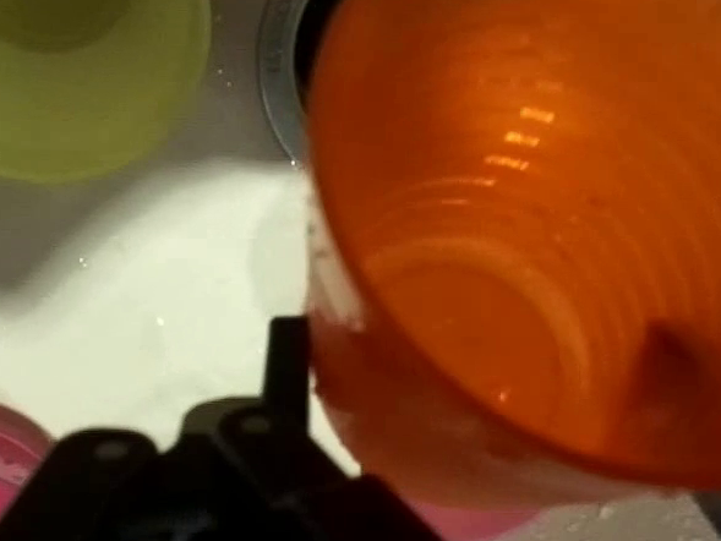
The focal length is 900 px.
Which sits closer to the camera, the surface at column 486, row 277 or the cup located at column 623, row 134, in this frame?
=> cup located at column 623, row 134
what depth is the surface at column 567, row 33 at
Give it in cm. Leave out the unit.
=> 12.6
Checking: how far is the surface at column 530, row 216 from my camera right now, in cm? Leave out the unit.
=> 16.6
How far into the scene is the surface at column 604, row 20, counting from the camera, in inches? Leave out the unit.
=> 4.8
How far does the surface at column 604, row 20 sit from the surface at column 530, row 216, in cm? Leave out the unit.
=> 4.9
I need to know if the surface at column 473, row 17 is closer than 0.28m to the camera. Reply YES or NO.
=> YES
